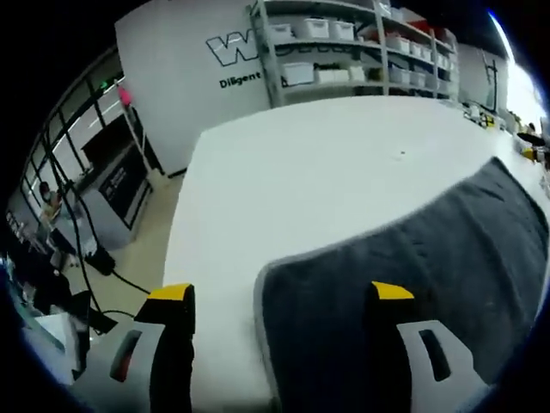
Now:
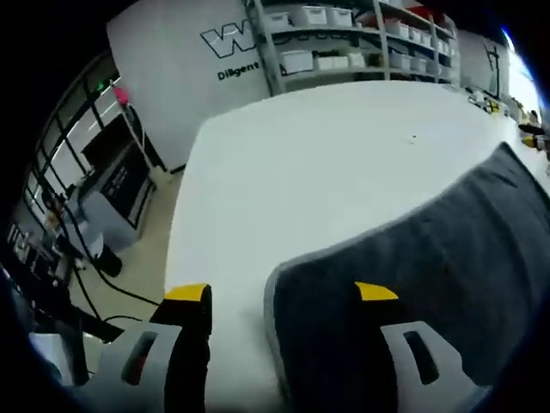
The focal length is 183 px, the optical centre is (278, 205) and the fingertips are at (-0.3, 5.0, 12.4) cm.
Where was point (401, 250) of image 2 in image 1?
[376, 259]
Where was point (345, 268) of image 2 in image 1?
[324, 271]
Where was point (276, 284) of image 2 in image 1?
[264, 282]
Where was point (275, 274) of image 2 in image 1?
[264, 272]
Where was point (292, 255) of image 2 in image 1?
[278, 255]
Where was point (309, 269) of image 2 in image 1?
[292, 269]
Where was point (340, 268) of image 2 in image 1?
[319, 271]
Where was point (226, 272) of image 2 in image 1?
[217, 271]
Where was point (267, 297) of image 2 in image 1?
[256, 295]
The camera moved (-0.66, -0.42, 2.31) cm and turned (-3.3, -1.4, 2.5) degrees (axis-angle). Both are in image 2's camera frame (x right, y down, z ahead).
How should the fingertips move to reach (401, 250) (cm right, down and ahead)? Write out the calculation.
Same point in image 1: (376, 259)
Lens distortion: too large to triangulate
Estimated depth ~ 14.4 cm
Right of the camera ~ 12.0 cm
Down from the camera ~ 4.4 cm
Offset = (right, down, depth) - fingertips = (12.0, 4.4, 14.4) - (-0.3, 5.0, 12.4) = (12.3, -0.6, 2.0) cm
Between the fingers? no
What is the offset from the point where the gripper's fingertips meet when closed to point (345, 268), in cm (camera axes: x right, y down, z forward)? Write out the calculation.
Same point in image 1: (324, 271)
Lens distortion: too large to triangulate
Estimated depth ~ 14.9 cm
Right of the camera ~ 6.1 cm
Down from the camera ~ 5.7 cm
Offset = (right, down, depth) - fingertips = (6.1, 5.7, 14.9) - (-0.3, 5.0, 12.4) = (6.4, 0.7, 2.5) cm
Between the fingers? no
